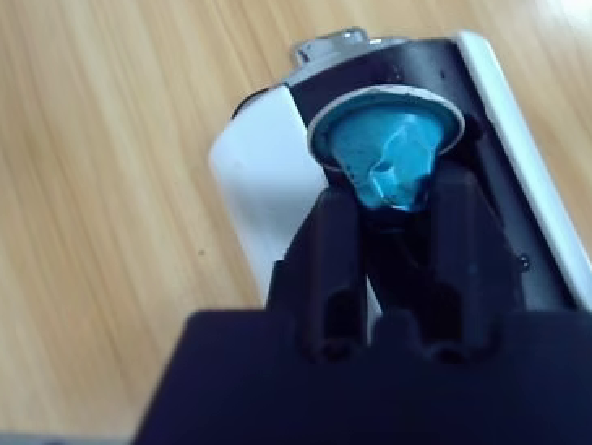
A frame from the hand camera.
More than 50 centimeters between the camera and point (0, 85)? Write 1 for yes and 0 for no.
0
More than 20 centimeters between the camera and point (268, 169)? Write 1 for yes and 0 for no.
0
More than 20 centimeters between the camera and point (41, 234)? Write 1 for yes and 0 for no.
1
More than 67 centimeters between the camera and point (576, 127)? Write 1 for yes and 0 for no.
0
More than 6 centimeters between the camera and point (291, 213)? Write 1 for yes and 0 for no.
1
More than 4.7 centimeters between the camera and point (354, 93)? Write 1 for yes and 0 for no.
1
